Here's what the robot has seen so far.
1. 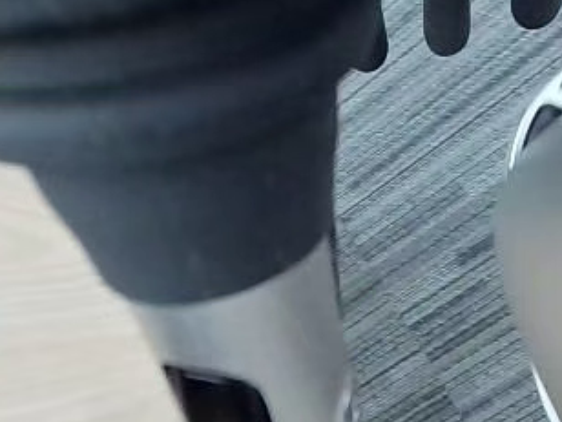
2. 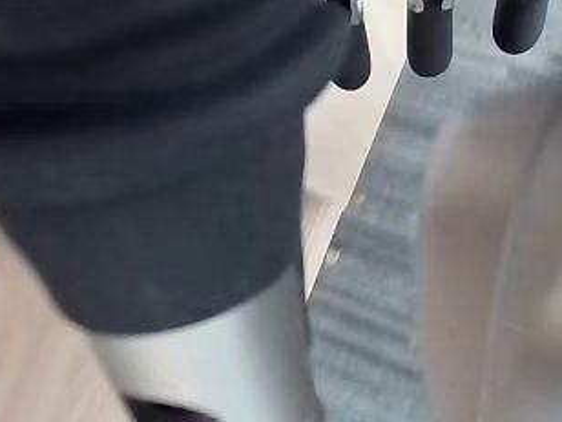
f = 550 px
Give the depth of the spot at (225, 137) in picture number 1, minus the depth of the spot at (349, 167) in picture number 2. -53.2 centimeters
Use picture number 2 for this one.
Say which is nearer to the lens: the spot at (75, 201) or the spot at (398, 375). the spot at (75, 201)
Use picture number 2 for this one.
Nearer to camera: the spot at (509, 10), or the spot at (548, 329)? the spot at (548, 329)
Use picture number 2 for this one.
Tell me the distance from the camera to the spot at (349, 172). 58.2 centimeters
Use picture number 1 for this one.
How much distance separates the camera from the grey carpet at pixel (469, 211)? 59.1 centimeters
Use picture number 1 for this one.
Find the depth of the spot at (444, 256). 60.0 centimeters
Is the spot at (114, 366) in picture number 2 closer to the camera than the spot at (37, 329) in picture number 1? yes
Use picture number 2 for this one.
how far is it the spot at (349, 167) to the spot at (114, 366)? 52.4 centimeters
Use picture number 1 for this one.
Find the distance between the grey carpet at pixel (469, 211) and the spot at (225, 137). 58.5 centimeters
